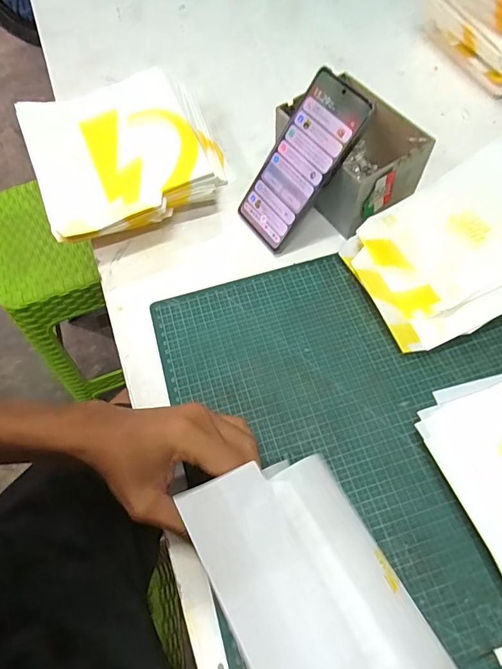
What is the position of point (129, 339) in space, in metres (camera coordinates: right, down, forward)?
(-0.120, 0.005, 0.420)

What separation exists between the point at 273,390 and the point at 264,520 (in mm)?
148

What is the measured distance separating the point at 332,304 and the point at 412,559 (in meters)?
0.231

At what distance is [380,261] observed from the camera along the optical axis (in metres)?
0.402

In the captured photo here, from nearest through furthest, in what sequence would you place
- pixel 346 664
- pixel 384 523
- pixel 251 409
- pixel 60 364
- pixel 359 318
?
pixel 346 664, pixel 384 523, pixel 251 409, pixel 359 318, pixel 60 364

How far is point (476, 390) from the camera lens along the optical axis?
375mm

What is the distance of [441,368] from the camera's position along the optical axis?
0.389 metres

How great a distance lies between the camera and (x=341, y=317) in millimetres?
420

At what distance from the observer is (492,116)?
0.553 m

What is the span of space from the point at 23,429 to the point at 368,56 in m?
0.655

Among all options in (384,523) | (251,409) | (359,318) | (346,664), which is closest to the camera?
(346,664)

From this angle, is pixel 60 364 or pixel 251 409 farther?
pixel 60 364

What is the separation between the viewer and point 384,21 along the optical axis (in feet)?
2.173

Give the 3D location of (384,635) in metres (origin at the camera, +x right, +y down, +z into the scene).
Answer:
(0.074, 0.166, 0.234)

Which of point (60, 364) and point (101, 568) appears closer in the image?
point (101, 568)

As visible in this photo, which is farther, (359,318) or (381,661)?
(359,318)

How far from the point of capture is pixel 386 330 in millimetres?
409

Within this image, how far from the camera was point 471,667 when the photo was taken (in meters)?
0.290

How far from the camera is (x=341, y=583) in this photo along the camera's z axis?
0.245 metres

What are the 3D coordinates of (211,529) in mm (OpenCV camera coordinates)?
(-22, 110, 239)

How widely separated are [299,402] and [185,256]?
209mm

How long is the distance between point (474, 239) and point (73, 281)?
0.588 meters

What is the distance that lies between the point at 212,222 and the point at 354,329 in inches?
8.03
